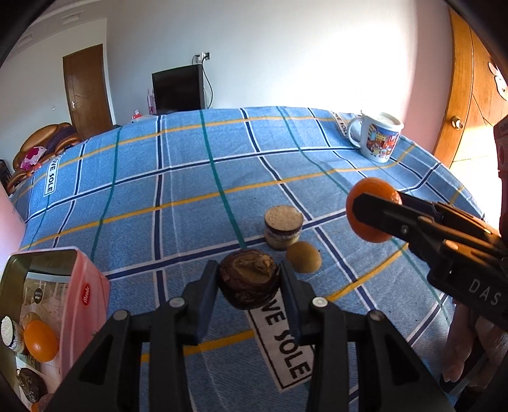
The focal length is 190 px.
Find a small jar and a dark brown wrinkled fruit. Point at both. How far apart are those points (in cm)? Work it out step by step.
Small jar: at (283, 219), depth ≈ 16.0 cm
Dark brown wrinkled fruit: at (247, 272), depth ≈ 10.3 cm
Difference across the image ≈ 4.1 cm
Depth difference = 16.0 - 10.3 = 5.7 cm
Total distance = √(difference across the image² + depth difference²) = √(4.1² + 5.7²) = 7.0 cm
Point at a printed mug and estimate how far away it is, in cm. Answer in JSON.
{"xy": [381, 129], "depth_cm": 27.7}
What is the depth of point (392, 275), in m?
0.142
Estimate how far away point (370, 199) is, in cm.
9.7
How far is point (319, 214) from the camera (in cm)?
20.6
